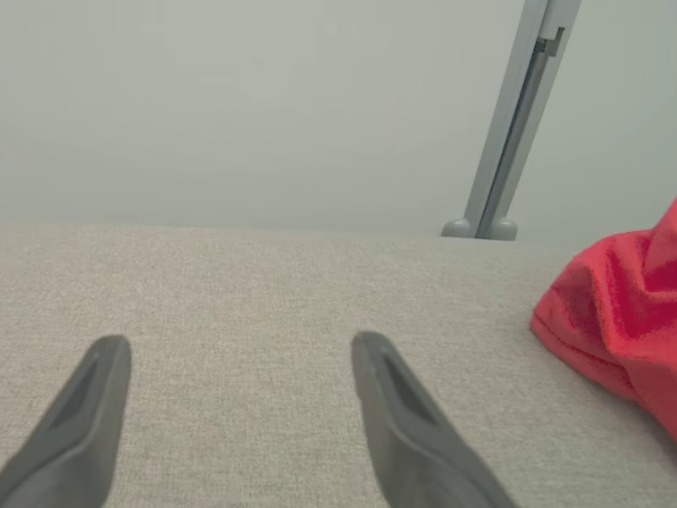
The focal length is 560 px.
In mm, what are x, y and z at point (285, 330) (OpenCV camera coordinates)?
(-31, 44, 319)

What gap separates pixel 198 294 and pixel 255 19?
1.530 ft

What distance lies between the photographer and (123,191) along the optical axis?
2.491 ft

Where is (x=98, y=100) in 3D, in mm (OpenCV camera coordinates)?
(-310, -200, 699)

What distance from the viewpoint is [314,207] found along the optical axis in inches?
32.24

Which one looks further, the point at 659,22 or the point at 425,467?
the point at 659,22

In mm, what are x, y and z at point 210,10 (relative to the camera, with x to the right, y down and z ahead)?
(-155, -292, 680)

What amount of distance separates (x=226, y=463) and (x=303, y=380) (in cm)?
6.7

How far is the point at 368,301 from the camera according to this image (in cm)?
36.1

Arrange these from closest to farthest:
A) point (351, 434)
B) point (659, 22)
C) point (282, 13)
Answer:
point (351, 434) → point (282, 13) → point (659, 22)

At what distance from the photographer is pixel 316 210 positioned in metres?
0.821

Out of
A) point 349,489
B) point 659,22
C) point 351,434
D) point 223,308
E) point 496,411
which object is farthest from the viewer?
point 659,22

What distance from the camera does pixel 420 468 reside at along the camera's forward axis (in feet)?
0.248

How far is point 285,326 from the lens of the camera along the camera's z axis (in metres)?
0.324

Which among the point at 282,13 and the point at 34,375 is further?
the point at 282,13

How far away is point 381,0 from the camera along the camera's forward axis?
0.710 m

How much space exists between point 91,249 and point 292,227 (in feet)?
1.470

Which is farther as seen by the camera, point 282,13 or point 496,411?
point 282,13

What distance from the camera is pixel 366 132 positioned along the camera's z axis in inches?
30.76

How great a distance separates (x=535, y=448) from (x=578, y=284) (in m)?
0.094

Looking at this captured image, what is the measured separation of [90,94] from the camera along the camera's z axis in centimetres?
69.5

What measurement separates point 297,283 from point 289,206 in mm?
448

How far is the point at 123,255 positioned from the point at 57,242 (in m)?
0.061
